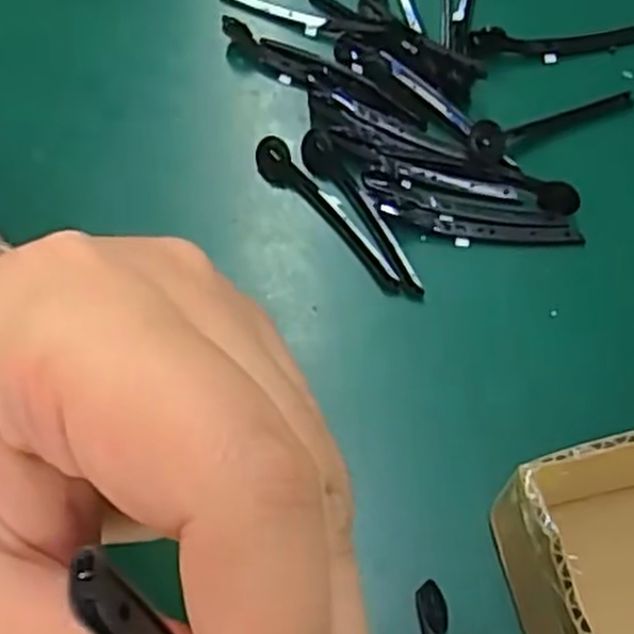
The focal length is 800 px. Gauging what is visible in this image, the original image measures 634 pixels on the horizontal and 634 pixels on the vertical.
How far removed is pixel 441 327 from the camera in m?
0.27

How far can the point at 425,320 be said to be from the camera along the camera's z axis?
0.27 metres

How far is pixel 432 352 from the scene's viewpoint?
268 millimetres

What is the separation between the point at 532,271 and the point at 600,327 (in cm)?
3.1

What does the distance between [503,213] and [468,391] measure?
0.07 meters

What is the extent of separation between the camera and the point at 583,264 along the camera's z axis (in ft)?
0.92

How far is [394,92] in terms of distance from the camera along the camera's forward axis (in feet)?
1.01

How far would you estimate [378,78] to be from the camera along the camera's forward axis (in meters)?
0.31

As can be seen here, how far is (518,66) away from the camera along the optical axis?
321 mm

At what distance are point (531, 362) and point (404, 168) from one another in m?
0.09

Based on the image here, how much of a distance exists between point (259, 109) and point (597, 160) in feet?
0.42

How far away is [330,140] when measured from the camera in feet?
0.98

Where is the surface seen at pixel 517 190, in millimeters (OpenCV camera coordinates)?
(73, -45, 289)

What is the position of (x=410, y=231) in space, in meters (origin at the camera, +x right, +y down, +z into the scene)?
(0.034, -0.030, 0.286)

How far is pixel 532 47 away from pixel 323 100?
0.09 metres

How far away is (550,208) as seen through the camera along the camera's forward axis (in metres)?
0.29

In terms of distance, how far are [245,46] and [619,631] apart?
25.0 centimetres

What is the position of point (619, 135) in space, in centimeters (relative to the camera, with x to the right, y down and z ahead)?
(11.6, -6.8, 30.5)
